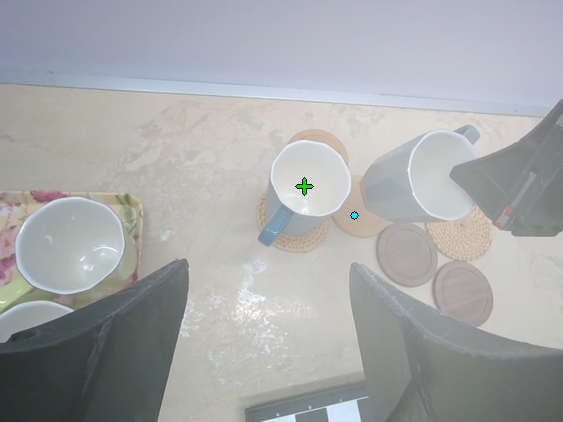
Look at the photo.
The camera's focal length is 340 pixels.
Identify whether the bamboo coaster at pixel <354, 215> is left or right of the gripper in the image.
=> Right, judging by the image.
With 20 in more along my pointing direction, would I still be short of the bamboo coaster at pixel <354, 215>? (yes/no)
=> No
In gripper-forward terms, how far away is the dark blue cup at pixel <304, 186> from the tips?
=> 8.7 in or so.
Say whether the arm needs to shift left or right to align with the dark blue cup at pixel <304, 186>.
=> I'd say right.
